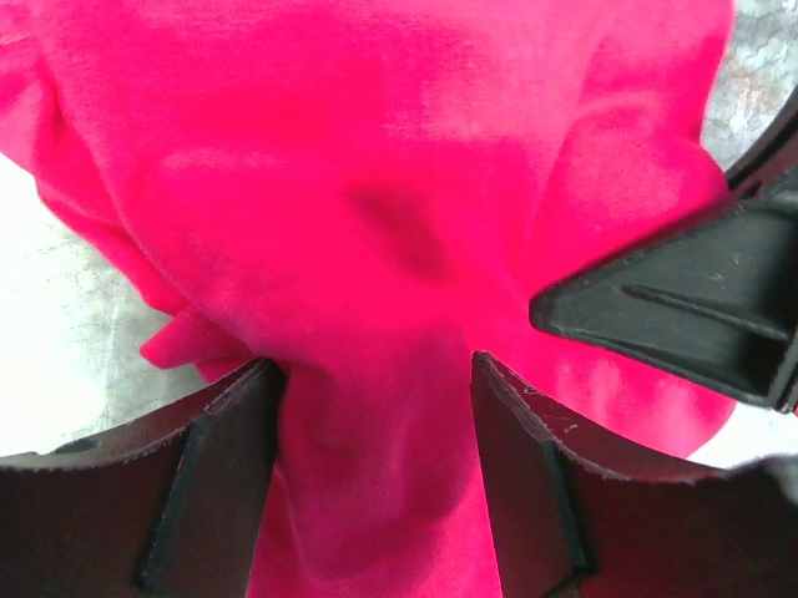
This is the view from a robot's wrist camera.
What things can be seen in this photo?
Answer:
Pinkish-red fabric, black gripper fingers, a pale grey surface
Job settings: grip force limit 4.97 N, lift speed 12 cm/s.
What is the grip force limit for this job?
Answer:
The grip force limit is 4.97 N.
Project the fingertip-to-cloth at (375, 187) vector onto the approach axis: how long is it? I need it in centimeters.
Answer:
~3.1 cm
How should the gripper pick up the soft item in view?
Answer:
Pinch a raised fold of the fabric between the fingers and lift it slowly so it doesn't slip or snag.
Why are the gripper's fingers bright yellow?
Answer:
They aren't yellow; the gripper's fingers are black.
